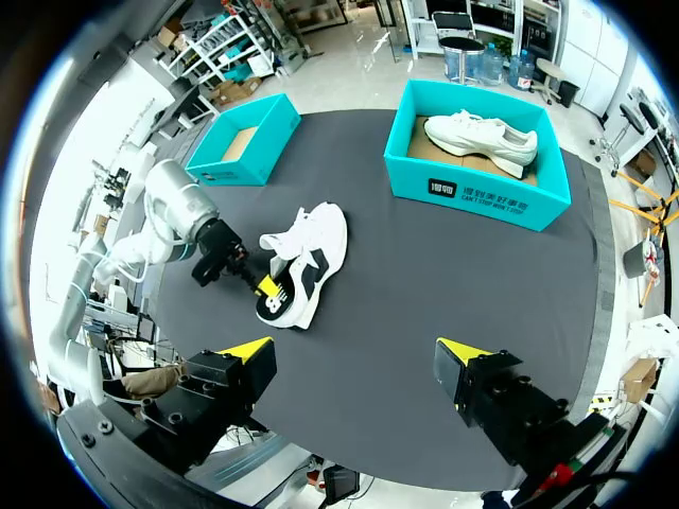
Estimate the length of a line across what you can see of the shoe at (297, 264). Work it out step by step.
Real span ≈ 14.8 cm
Opposite edges: (269, 263), (339, 267)
Span in the image = √((339 − 269)² + (267 − 263)²) = 70 px
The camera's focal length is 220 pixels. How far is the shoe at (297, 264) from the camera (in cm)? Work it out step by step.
Distance from the camera = focal length × real span ÷ span in the image = 220 × 14.8 ÷ 70 = 46.5 cm
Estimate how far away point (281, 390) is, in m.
0.45
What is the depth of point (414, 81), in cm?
41.2
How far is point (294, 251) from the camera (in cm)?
40.1
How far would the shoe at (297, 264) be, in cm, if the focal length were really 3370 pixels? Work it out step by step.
Distance from the camera = focal length × real span ÷ span in the image = 3370 × 14.8 ÷ 70 = 712.5 cm
